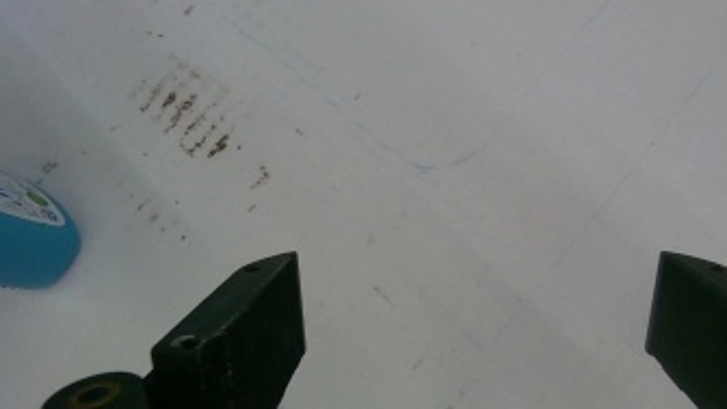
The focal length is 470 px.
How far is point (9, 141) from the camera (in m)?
0.28
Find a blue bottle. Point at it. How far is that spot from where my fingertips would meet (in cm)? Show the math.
Where the fingertips would meet: pixel (469, 280), depth: about 11.2 cm
Blue bottle: pixel (27, 236), depth: about 23.1 cm
Forward = object depth - fingertip depth = 23.1 - 11.2 = 11.9 cm
Right of the fingertips: about -20.9 cm
Down from the fingertips: about -1.4 cm
Straight-line distance = sqrt(forward^2 + right^2 + down^2) = sqrt(11.9^2 + (-20.9)^2 + (-1.4)^2) = 24.1 cm
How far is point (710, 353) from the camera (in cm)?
8.4
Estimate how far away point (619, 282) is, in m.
0.24
